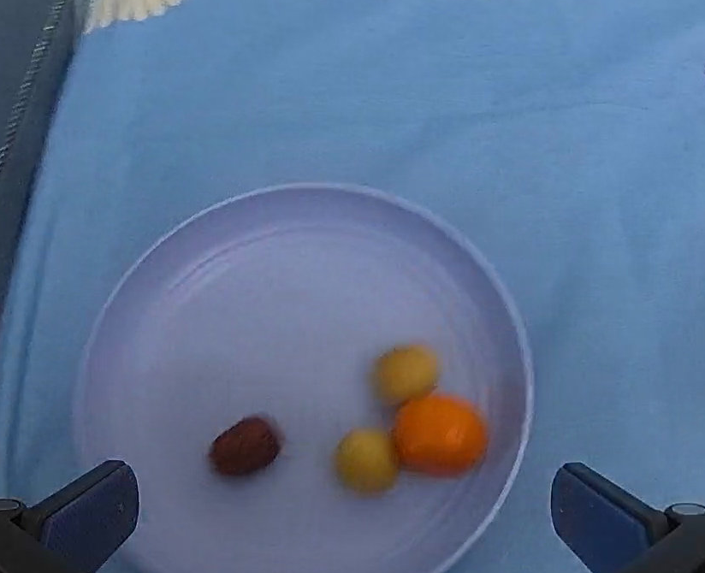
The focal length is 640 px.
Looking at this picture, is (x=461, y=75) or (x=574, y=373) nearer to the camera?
(x=574, y=373)

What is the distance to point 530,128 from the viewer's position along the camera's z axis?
0.343 metres

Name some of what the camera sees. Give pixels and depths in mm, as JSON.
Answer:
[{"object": "dark date", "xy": [245, 445], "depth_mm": 257}, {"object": "lilac plate", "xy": [216, 292], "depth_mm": 305}]

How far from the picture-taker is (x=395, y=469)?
25.3 cm

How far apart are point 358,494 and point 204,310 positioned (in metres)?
0.114

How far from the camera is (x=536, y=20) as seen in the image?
382 mm

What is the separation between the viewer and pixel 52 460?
0.272 meters

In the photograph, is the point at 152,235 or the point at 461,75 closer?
the point at 152,235

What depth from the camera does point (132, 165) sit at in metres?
0.356

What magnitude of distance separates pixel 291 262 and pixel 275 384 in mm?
61

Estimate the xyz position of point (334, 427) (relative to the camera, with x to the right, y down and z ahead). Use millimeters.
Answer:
(-8, 61, 273)

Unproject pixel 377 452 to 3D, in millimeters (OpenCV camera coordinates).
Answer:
(10, 67, 249)

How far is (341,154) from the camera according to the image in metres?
0.348

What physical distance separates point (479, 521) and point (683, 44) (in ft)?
1.092

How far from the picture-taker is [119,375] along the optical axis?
283 millimetres

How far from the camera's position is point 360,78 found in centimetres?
37.3

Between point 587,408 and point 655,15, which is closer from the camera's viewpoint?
point 587,408

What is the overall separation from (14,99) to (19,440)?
0.212 metres
